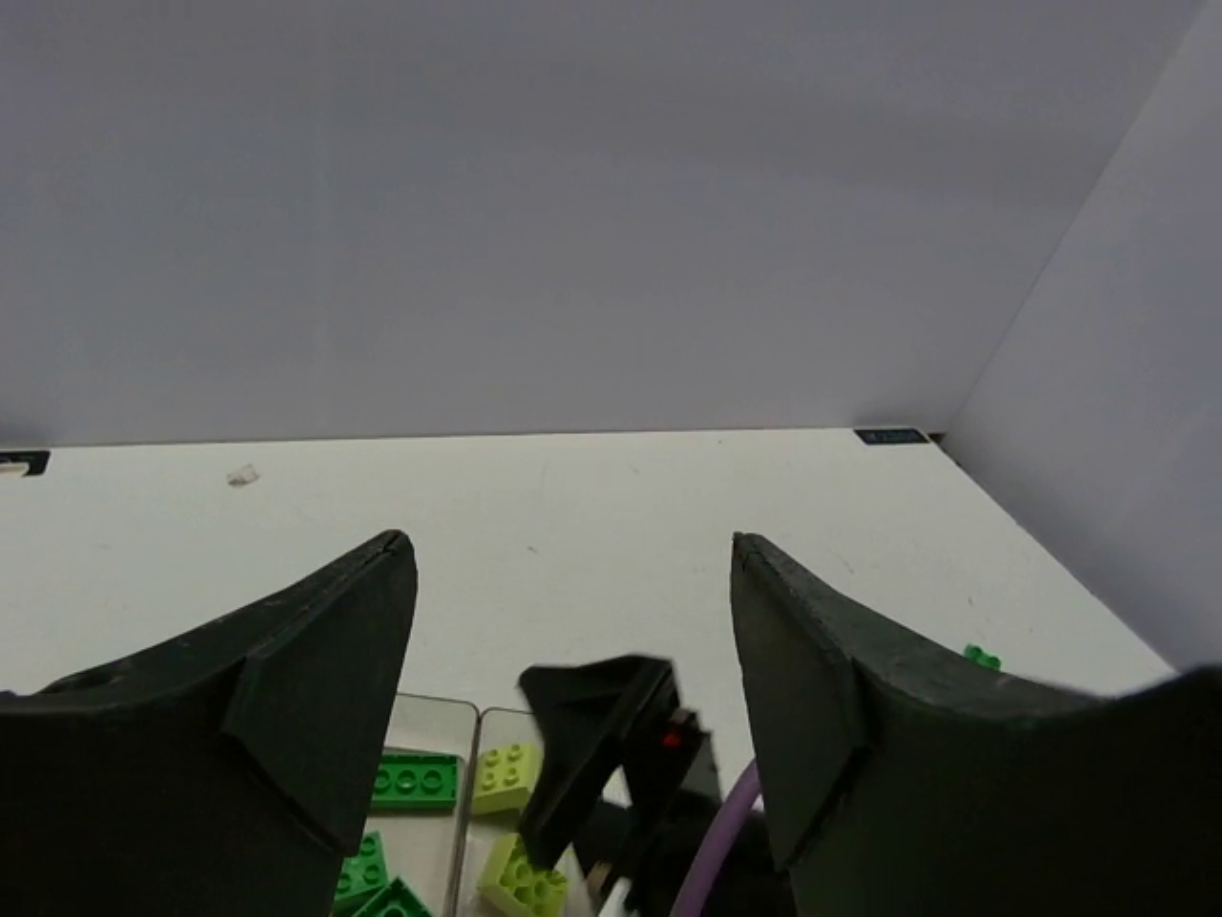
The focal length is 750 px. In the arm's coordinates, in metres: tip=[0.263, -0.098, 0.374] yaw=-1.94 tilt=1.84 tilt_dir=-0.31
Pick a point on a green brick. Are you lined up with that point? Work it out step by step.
Green brick: pixel (413, 782)
Going straight down, the gripper lands: below the picture
Error right in the picture ≈ -0.036 m
Error up in the picture ≈ 0.158 m
Picture right, in the arm's axes = (cos(yaw), sin(yaw)) = (cos(-1.94), sin(-1.94)) = (-0.361, -0.933)
Picture up, in the arm's axes = (-sin(yaw), cos(yaw)) = (0.933, -0.361)
Move = error right × picture right + error up × picture up = -0.036 × (-0.361, -0.933) + 0.158 × (0.933, -0.361) = (0.160, -0.023) m
Goal = tip + move = (0.263, -0.098) + (0.160, -0.023) = (0.423, -0.121) m
Length of the move = √(0.160² + (-0.023)²) = 0.162 m
Lined up (within 0.02 m)? 0.162 ≥ 0.02, so no
